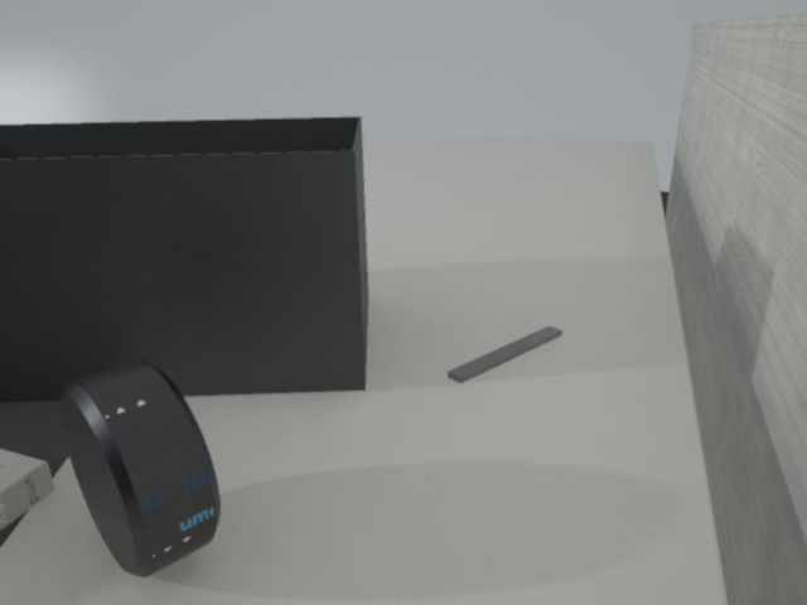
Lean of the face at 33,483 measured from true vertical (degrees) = 0
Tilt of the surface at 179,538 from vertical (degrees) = 15
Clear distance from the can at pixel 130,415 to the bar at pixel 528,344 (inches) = 7.3
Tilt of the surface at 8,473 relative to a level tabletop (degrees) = 0
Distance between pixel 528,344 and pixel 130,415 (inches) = 11.4
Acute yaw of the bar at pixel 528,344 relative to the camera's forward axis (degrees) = 50
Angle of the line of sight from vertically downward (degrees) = 67
